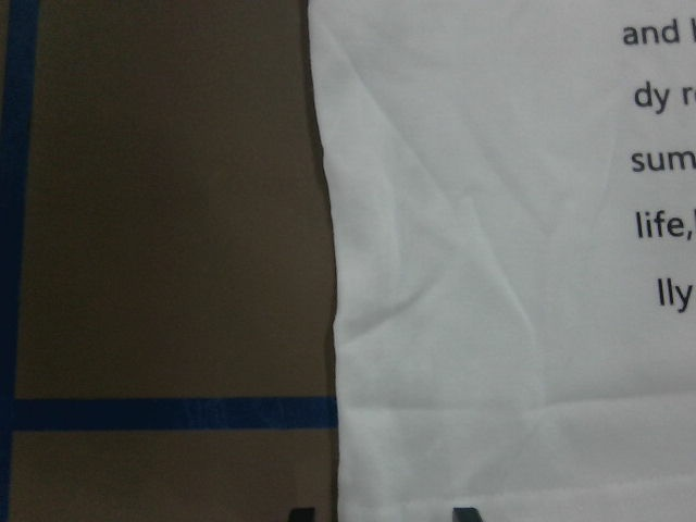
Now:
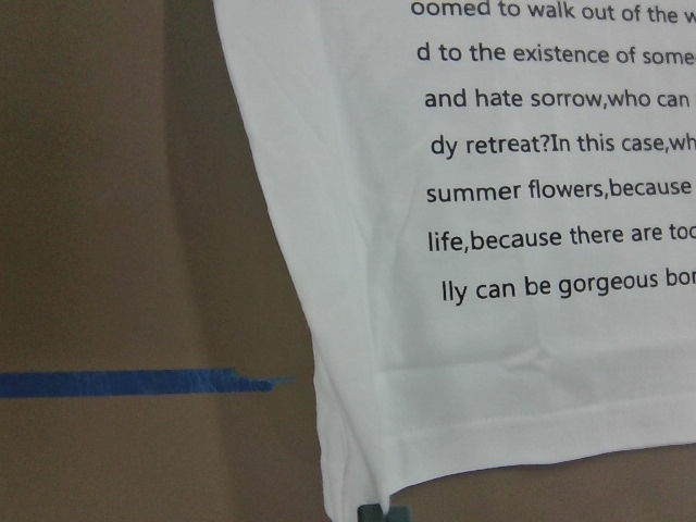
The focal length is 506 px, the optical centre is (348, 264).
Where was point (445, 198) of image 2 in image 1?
[657, 166]
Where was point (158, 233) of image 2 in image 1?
[281, 222]
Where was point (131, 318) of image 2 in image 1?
[250, 330]
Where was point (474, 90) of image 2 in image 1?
[688, 20]
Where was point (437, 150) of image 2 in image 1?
[643, 102]
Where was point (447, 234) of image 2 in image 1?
[662, 214]
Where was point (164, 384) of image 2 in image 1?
[294, 416]
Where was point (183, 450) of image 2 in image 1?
[319, 503]
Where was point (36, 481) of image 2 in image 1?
out of view
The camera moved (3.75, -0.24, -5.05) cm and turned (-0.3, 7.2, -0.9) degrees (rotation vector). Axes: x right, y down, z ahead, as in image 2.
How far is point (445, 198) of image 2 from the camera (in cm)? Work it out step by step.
In image 1: (657, 166)
Lens distortion: small
With the camera's turn undone = (657, 166) rotated by (0.3, -7.2, 0.9) degrees = (577, 174)
Disparity in x = 577 - 445 = 132 px
Pixels from centre = 577 - 348 = 229 px
Depth = (focal length × move right - pixels from centre × move ahead) / disparity = (506 × 3.75 - 229 × (-5.05)) / 132 = (1897.5 - (-1156.45)) / 132 = 3053.95 / 132 = 23.1 cm
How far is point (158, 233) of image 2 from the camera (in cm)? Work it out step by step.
In image 1: (281, 222)
Lens distortion: small
With the camera's turn undone = (281, 222) rotated by (0.3, -7.2, 0.9) degrees = (216, 217)
Disparity in x = 216 - 158 = 58 px
Pixels from centre = 216 - 348 = -132 px
Depth = (focal length × move right - pixels from centre × move ahead) / disparity = (506 × 3.75 - (-132) × (-5.05)) / 58 = (1897.5 - 666.6) / 58 = 1230.9 / 58 = 21.2 cm
